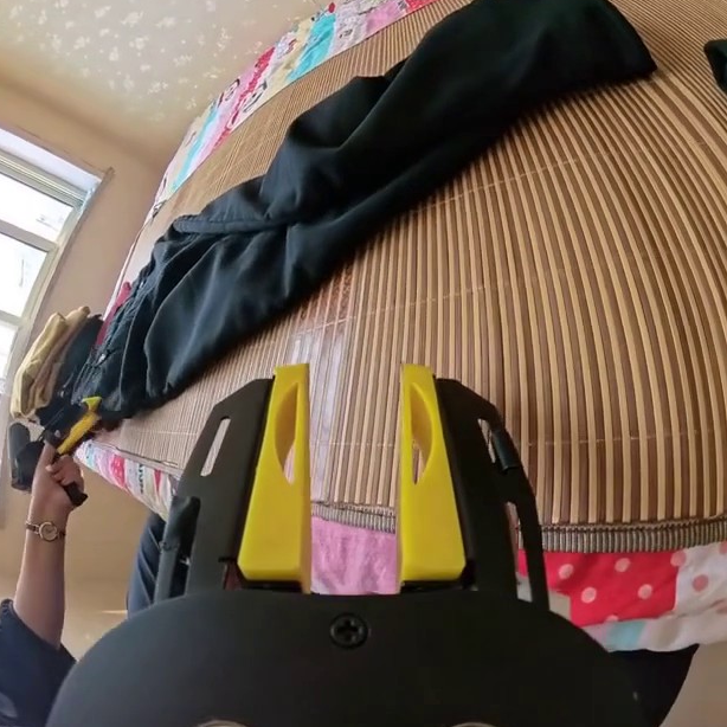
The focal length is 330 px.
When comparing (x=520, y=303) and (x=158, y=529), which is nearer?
(x=520, y=303)

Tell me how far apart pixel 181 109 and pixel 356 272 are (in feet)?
6.354

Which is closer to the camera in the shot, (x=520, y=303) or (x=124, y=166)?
(x=520, y=303)

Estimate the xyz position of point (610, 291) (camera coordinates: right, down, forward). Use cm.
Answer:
(14.1, -4.2, 15.7)

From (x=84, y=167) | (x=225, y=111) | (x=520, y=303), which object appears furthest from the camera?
(x=84, y=167)

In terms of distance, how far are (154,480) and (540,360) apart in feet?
1.599

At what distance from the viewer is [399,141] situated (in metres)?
0.237

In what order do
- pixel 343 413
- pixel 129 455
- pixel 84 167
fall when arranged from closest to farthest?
pixel 343 413
pixel 129 455
pixel 84 167

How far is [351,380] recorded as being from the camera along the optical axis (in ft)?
0.805

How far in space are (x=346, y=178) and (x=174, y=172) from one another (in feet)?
4.462

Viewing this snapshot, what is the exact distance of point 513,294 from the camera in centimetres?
19.3

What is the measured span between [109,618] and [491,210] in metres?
2.245

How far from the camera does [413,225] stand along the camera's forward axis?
10.24 inches

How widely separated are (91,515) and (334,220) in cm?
190.3

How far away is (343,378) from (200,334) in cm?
21.4

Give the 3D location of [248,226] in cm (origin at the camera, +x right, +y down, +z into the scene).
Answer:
(-12.6, -15.2, 33.6)

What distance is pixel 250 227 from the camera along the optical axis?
336mm

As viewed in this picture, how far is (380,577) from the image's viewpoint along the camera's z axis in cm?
18.0

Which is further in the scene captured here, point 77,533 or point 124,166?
point 124,166

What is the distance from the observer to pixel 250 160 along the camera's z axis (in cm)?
57.5

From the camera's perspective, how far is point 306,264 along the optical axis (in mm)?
288

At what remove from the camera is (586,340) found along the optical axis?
157 millimetres

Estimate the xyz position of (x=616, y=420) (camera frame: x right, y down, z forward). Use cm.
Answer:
(12.6, 2.7, 13.5)
